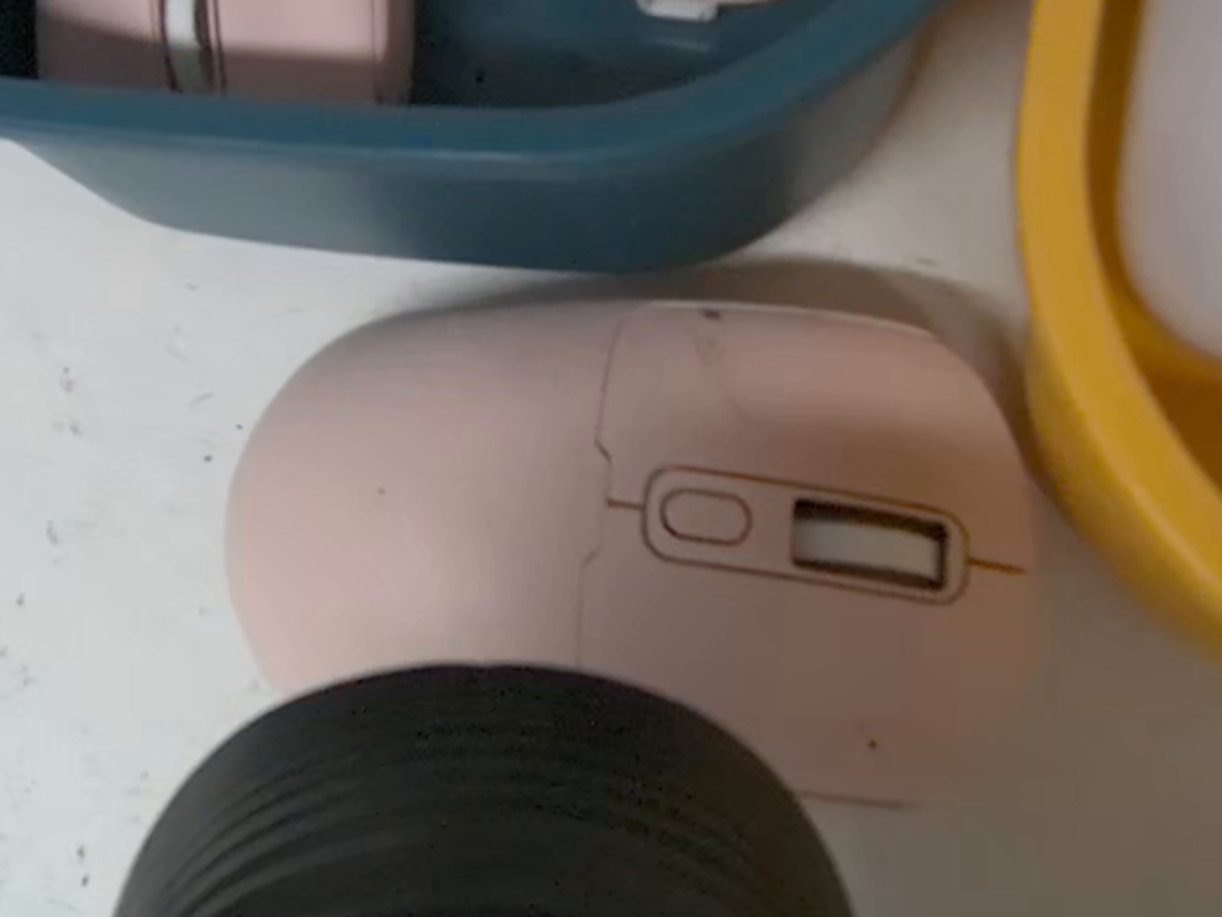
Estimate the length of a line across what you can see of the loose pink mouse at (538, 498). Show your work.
True size ≈ 10.1 cm
Edges: (249, 442), (1034, 595)
Size in pixels = sqrt((1034 - 249)^2 + (595 - 442)^2) = 800 px
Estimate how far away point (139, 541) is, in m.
0.20
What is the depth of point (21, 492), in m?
0.20
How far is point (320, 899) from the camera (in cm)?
7.4
